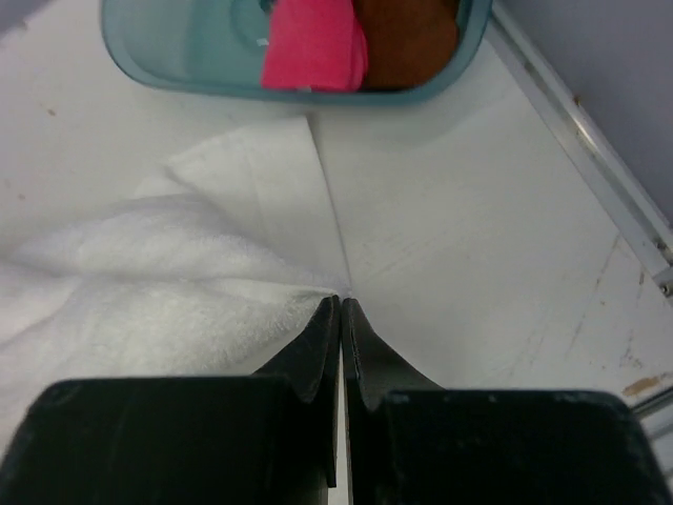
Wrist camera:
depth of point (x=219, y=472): 30 mm
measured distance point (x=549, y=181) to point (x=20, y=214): 576 mm
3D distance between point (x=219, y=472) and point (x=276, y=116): 439 mm
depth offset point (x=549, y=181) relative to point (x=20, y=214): -98 mm
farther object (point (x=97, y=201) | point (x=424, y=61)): Point (x=97, y=201)
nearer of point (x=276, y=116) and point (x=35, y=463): Point (x=35, y=463)
